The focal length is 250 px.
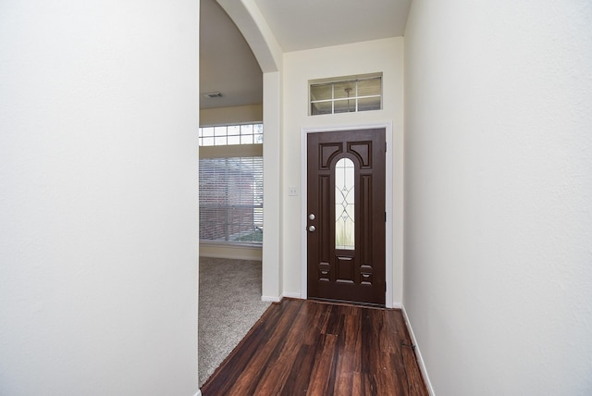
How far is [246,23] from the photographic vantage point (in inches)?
89.2

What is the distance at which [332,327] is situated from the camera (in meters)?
2.36

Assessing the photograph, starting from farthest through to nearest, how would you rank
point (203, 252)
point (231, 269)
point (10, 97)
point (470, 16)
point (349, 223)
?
point (203, 252), point (231, 269), point (349, 223), point (470, 16), point (10, 97)

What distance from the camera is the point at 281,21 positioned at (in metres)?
2.49

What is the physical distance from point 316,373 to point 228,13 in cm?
299

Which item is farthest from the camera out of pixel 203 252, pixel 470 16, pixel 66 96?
pixel 203 252

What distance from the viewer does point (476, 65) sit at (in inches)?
37.8

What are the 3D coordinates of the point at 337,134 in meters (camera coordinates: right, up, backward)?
(0.48, 0.74, -2.90)

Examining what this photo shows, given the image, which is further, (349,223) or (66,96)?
(349,223)

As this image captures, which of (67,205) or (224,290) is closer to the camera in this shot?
(67,205)

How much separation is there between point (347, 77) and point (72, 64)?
8.82 feet

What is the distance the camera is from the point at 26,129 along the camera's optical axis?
0.71m

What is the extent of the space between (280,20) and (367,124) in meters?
1.39

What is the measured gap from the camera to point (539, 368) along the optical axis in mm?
609

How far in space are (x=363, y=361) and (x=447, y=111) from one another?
182 cm

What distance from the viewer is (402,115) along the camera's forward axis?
2.74 meters

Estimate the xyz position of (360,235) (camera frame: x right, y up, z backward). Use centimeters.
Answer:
(75, -44, -288)

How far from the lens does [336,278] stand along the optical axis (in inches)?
116

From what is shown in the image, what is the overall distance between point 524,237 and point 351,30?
269cm

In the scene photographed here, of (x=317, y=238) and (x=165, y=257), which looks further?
(x=317, y=238)

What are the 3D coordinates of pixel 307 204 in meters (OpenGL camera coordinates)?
(0.14, -0.07, -3.00)

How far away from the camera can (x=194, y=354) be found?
4.83 feet

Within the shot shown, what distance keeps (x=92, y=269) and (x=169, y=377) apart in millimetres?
776
